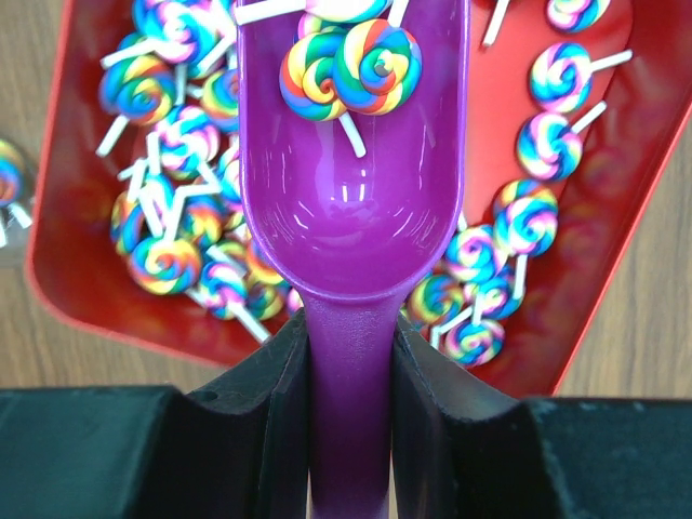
Please report the distance between the lens and the point at (151, 256). (Unit: mm) A rough figure will do. Leave out the unit.
Answer:
182
How do the point at (497, 43) and the point at (310, 404) compare, which is closer to the camera?
Answer:
point at (310, 404)
Is the point at (293, 324) or the point at (635, 72) the nearer one?
Answer:
point at (293, 324)
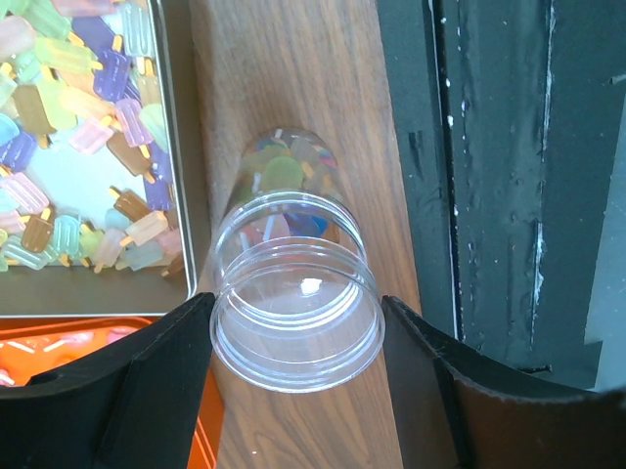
Please report the distance between the lens and the point at (464, 371). (Unit: mm) A rough figure will do. Leave out the unit.
Answer:
76
How do the point at (411, 183) and the point at (108, 352) compare, which is closer to the camera?
Answer:
point at (108, 352)
